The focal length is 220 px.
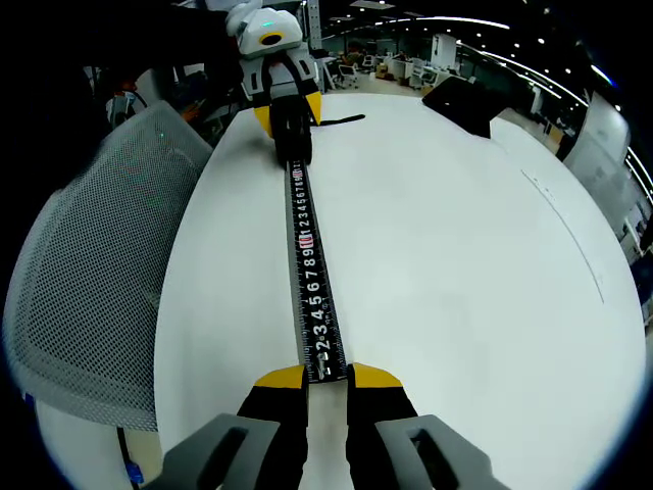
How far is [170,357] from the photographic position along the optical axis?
12.8cm

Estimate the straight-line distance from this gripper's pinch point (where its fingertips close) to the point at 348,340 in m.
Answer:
0.017

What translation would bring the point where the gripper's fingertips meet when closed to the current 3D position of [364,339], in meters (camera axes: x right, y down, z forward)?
(0.020, -0.007, 0.012)

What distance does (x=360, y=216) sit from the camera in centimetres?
19.8

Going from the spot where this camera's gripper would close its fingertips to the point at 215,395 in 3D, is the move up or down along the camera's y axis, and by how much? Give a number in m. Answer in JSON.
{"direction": "down", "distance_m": 0.035}

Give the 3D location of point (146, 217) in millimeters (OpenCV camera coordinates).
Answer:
(-224, -50, 193)

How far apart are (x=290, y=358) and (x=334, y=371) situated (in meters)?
0.035

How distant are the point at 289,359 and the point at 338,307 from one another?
50 millimetres

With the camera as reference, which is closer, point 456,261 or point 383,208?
point 456,261

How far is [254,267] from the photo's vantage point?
172 millimetres

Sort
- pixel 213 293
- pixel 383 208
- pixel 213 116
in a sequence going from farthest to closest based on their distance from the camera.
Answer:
pixel 213 116 → pixel 383 208 → pixel 213 293

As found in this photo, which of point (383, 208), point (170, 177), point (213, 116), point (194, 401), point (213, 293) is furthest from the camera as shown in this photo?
point (213, 116)

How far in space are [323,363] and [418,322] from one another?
0.244 ft

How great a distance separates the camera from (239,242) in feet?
0.618

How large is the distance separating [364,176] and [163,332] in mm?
261

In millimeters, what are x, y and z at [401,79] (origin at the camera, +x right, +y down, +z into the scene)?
(1470, -3622, 3054)

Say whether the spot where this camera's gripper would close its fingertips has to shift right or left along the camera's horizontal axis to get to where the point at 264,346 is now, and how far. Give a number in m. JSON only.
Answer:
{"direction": "left", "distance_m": 0.048}

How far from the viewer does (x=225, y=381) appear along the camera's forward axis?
0.400ft

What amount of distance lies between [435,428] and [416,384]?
0.271 ft

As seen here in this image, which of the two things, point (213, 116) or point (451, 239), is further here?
point (213, 116)

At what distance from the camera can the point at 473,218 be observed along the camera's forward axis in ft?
0.634

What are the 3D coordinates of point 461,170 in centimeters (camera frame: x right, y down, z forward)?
(18.5, -12.2, 24.1)

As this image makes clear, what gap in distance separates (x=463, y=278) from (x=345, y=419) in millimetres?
143

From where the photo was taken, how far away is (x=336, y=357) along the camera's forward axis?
118 millimetres

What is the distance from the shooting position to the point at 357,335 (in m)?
0.140

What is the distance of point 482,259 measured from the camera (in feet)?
0.545

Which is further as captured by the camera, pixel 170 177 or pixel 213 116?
pixel 213 116
